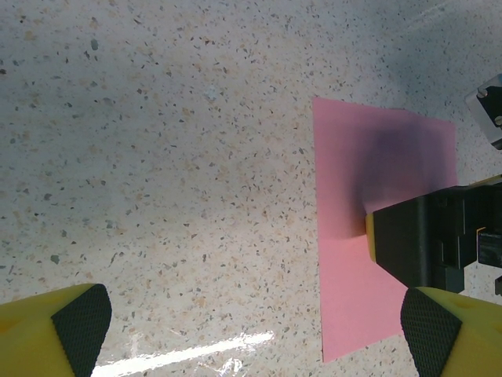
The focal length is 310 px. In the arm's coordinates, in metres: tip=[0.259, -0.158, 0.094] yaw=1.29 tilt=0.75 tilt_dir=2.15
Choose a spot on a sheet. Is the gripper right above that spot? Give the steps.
Sheet: at (345, 236)
Going straight down, the gripper lands at: (174, 260)
Error right in the image ≈ 0.130 m
Error up in the image ≈ 0.008 m
Image right, in the arm's axes = (cos(yaw), sin(yaw)) = (cos(1.29), sin(1.29)) = (0.277, 0.961)
Image up, in the arm's axes = (-sin(yaw), cos(yaw)) = (-0.961, 0.277)
Move = error right × image right + error up × image up = 0.130 × (0.277, 0.961) + 0.008 × (-0.961, 0.277) = (0.028, 0.127) m
New position = tip + move = (0.259, -0.158) + (0.028, 0.127) = (0.287, -0.031) m
Distance to move = √(0.028² + 0.127²) = 0.130 m
Lined up (within 0.02 m)? 0.130 ≥ 0.02, so no
